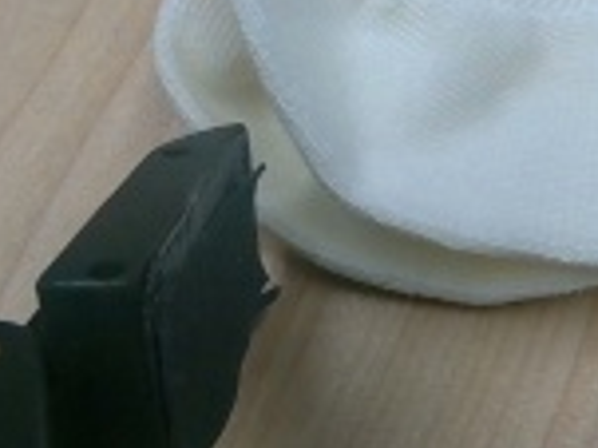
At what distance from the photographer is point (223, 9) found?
0.099 metres

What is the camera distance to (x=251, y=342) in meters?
0.107

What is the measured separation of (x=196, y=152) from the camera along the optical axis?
0.090 metres

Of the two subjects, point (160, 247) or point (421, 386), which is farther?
point (421, 386)

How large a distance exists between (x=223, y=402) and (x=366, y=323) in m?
0.027

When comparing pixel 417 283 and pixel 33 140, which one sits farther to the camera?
pixel 33 140

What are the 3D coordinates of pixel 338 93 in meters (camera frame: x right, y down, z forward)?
(0.005, -0.014, 0.094)

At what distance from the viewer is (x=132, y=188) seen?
0.084 m

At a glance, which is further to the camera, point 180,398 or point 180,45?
point 180,45

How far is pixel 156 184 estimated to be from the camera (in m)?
0.084

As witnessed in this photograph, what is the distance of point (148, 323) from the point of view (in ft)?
0.222

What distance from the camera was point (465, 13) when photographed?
0.100m

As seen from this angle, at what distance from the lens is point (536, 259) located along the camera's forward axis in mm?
88

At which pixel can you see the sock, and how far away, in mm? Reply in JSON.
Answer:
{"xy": [596, 13], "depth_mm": 102}

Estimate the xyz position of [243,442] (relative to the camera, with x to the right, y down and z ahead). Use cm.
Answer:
(-0.6, 2.5, 10.2)

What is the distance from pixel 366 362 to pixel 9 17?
3.01 inches

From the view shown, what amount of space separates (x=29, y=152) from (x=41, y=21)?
0.023m
